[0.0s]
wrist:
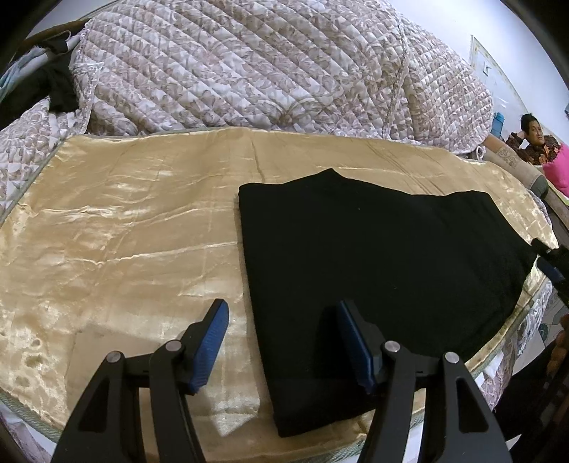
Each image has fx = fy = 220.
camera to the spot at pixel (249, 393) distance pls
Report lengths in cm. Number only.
9.2
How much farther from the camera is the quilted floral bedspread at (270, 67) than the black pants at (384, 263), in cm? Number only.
20.7
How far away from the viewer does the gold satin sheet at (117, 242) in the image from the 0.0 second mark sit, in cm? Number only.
16.4
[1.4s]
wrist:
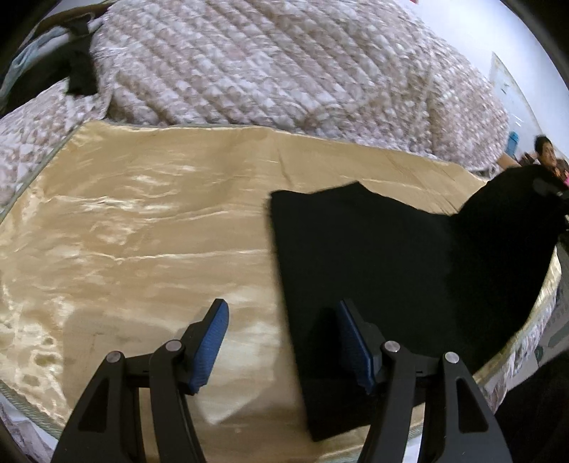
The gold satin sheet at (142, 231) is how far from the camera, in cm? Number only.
17.7
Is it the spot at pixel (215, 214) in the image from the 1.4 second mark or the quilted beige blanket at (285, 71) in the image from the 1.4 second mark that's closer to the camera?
spot at pixel (215, 214) in the image from the 1.4 second mark
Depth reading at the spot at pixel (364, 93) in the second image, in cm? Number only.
37.6
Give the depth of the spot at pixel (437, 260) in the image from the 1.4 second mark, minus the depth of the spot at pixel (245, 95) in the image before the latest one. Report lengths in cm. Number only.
-22.4
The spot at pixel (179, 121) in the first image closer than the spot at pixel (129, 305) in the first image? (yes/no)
no
